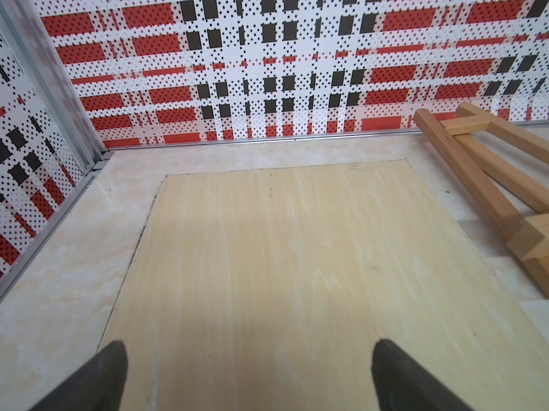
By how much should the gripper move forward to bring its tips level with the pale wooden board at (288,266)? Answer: Still 0.115 m.
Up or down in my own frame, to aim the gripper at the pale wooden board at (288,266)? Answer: Move down.
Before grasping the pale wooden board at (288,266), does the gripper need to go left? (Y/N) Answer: N
